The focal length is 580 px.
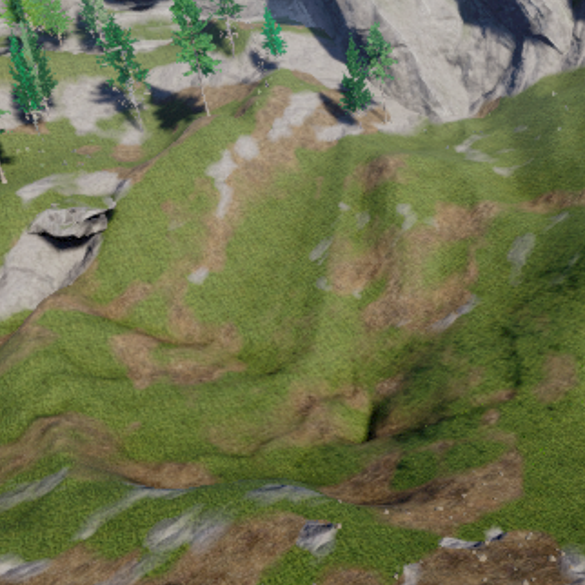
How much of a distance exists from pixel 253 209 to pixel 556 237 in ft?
101

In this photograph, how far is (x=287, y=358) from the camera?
159ft

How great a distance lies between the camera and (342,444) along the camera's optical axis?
1534 inches

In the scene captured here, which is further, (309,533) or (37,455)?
(37,455)

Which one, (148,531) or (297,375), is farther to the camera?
(297,375)

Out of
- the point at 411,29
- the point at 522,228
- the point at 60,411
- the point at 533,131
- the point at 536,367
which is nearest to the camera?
the point at 536,367

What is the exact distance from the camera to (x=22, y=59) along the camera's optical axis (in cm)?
6960

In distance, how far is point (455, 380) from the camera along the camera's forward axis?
1541 inches

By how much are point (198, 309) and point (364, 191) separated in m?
20.5

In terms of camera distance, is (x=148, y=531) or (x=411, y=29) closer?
(x=148, y=531)

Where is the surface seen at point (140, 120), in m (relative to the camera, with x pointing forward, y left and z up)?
(75.02, 18.60, 21.91)

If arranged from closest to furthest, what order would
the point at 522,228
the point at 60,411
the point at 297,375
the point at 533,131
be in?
the point at 60,411
the point at 297,375
the point at 522,228
the point at 533,131

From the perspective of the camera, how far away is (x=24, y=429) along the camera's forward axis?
133 feet

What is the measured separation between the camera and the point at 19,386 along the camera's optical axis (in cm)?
4422

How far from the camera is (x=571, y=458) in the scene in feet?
97.1

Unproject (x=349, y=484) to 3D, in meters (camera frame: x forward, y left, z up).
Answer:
(34.00, -3.48, -10.62)

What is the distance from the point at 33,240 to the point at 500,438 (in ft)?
150

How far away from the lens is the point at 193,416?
4236 cm

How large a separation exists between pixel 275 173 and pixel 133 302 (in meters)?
21.2

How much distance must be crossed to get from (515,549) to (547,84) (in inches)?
2409

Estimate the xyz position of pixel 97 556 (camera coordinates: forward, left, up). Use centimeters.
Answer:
(2783, 797, -1103)

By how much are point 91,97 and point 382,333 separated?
5340 centimetres

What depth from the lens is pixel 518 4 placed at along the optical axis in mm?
68889
